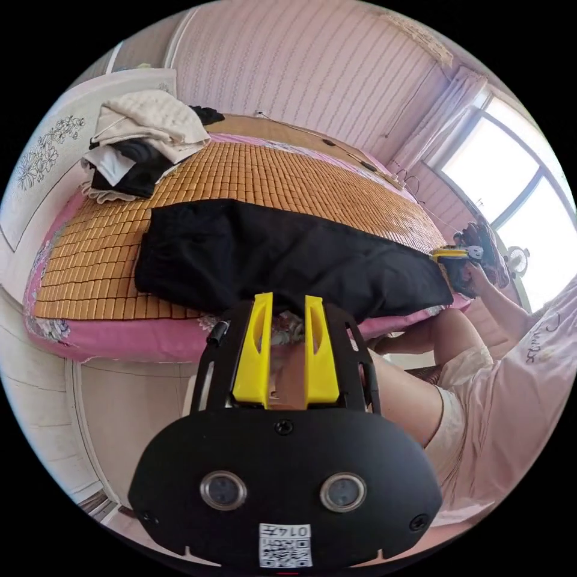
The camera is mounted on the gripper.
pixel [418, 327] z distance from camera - 61.9 cm
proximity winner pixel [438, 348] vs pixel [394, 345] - pixel [438, 348]
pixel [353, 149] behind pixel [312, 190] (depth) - 70.9 cm
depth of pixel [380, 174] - 107.1 cm
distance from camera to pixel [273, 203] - 42.8 cm
